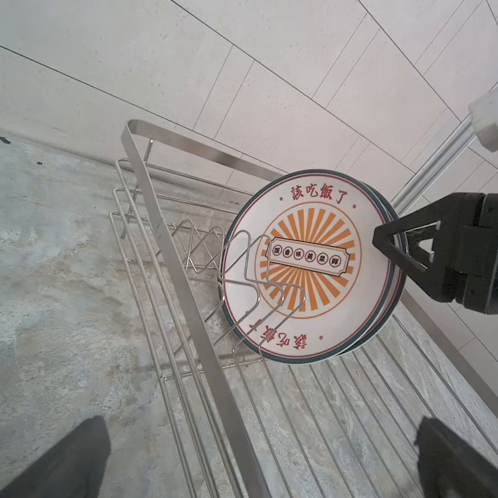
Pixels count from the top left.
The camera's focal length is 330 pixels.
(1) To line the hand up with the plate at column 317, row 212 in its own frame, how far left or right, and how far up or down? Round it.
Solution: 6 centimetres to the right and 3 centimetres down
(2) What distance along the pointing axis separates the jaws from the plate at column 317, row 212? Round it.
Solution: 25 centimetres
